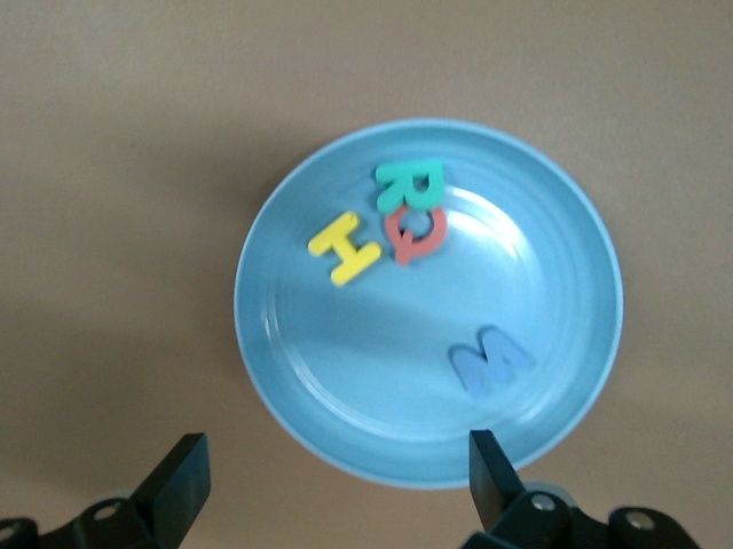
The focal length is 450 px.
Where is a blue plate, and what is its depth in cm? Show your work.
Position in the image: (352, 366)
Opposite edges: (246, 362), (610, 243)
Span in the image = sqrt((610 - 246)^2 + (362 - 243)^2) = 383 px
Physical span ≈ 19.4 cm
Depth = focal length * physical span / span in the image = 450 * 19.4 / 383 = 22.8 cm
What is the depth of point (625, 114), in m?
0.216
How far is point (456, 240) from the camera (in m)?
0.231
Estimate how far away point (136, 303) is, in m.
0.264
